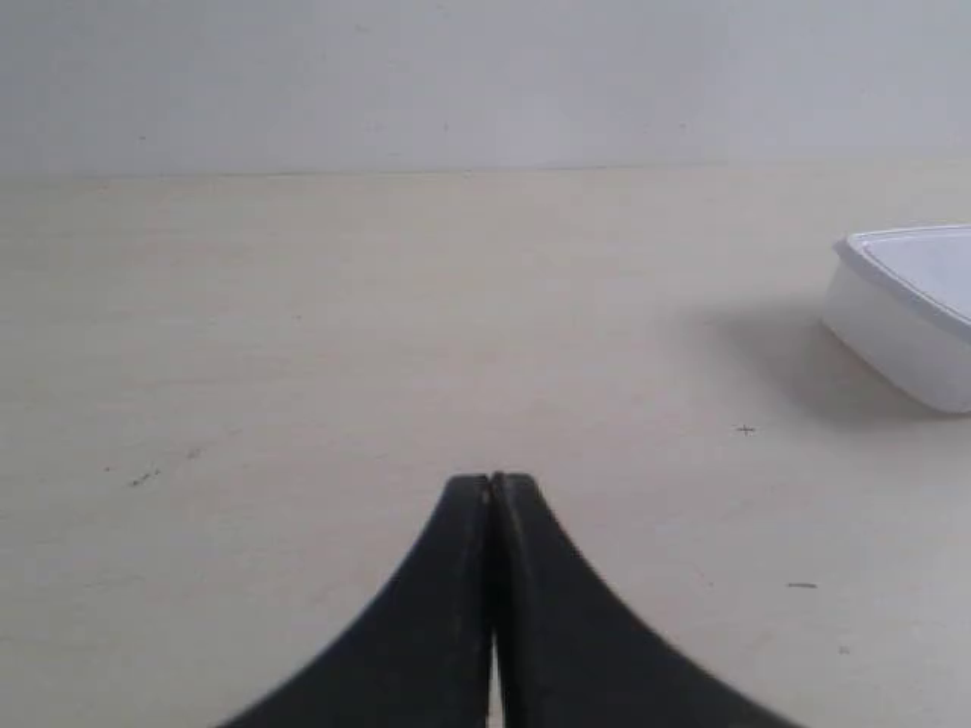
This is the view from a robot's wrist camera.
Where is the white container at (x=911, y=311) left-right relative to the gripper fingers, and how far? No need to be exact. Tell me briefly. About 257 mm right.
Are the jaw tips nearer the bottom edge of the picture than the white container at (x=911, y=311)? Yes.
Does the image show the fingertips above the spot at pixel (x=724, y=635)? Yes.
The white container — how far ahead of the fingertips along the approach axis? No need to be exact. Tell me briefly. Looks like 330 mm.
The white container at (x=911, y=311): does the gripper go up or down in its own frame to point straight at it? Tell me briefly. It's down.
